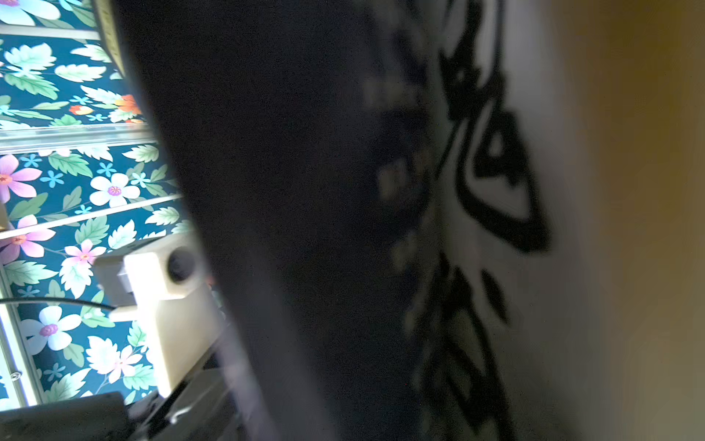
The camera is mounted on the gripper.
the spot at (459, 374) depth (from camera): 7.5 centimeters.
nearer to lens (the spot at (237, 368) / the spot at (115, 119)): The spot at (237, 368).
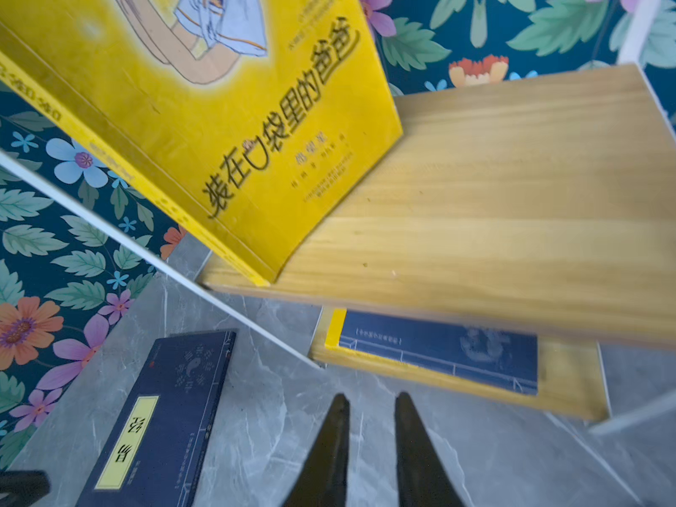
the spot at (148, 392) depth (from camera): 42.3 centimeters.
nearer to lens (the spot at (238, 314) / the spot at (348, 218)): The spot at (348, 218).
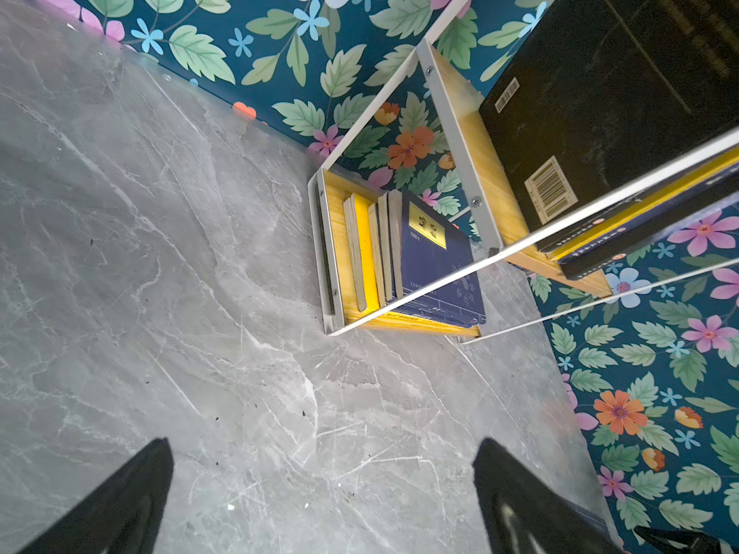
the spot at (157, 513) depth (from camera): 7.7 centimeters.
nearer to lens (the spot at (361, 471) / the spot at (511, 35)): The spot at (361, 471).
